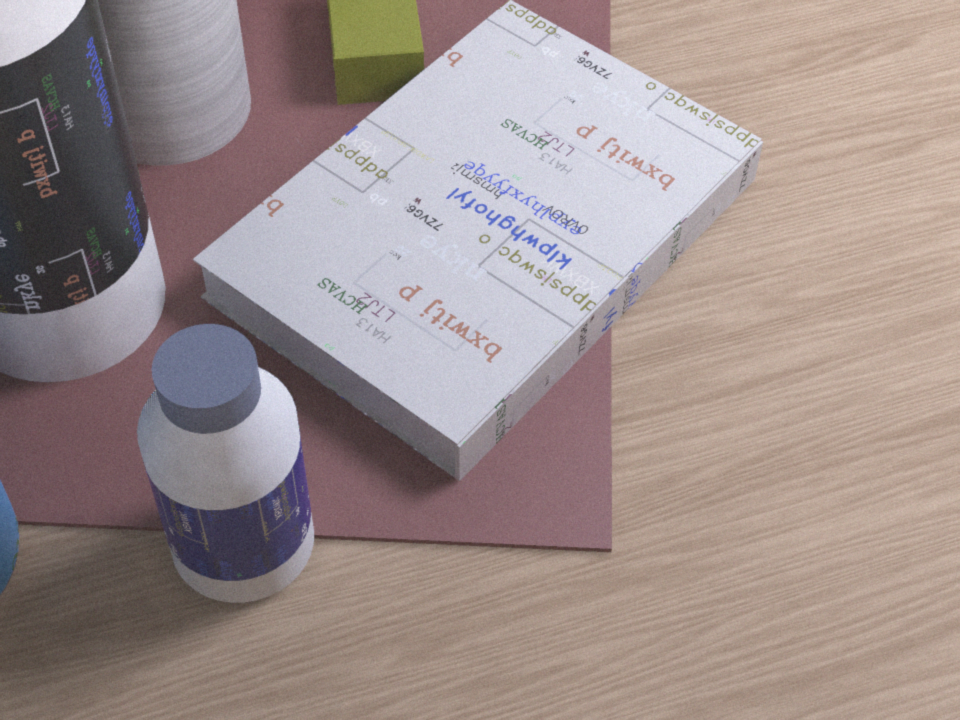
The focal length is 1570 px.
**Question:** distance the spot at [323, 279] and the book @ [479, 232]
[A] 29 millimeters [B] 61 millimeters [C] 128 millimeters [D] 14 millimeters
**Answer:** [B]

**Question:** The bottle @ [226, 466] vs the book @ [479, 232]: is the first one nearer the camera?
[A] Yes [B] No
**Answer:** [A]

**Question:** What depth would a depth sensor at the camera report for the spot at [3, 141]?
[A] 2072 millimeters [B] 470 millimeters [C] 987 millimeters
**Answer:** [B]

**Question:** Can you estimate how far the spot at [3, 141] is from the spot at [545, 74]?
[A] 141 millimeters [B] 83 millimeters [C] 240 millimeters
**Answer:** [C]

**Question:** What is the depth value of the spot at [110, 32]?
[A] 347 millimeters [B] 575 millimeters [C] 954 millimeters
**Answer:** [B]

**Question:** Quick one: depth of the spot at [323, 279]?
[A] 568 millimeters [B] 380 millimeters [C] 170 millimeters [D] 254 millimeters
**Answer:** [A]

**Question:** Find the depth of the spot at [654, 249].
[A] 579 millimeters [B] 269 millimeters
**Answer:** [A]

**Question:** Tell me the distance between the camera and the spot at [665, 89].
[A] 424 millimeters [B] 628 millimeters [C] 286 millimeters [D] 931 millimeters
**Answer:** [B]

